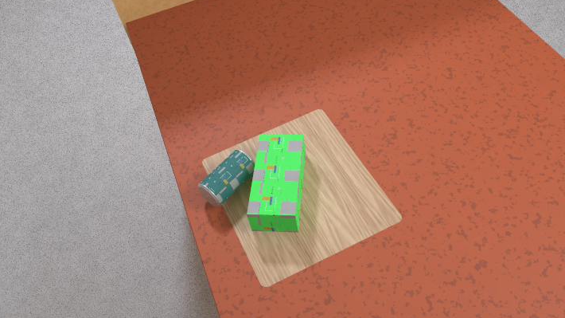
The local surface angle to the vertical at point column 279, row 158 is 90 degrees.
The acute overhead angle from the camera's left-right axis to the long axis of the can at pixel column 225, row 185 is 49 degrees.
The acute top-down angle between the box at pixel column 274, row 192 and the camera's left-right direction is 84 degrees.
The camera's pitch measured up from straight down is 38 degrees.
